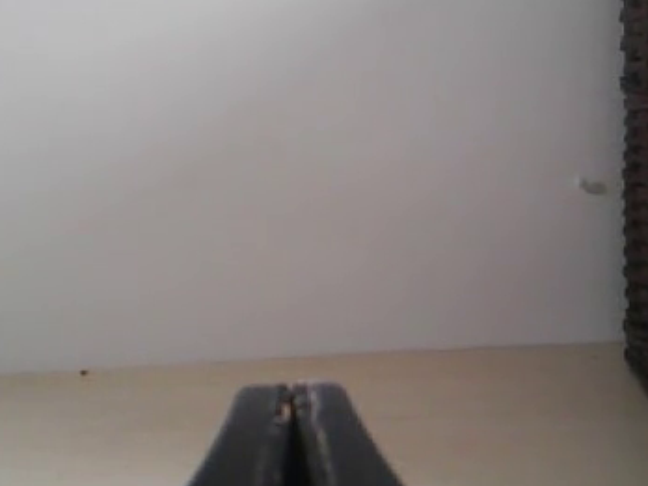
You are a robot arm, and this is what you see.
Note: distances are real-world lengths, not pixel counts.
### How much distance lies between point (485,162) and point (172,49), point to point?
9.0 inches

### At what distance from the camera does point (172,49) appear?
24.2 inches

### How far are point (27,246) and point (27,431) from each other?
5.3 inches

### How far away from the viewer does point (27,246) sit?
26.0 inches

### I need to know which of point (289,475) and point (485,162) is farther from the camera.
point (485,162)

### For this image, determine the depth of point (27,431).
23.9 inches

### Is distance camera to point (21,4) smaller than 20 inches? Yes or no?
no

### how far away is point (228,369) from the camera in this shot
26.7 inches

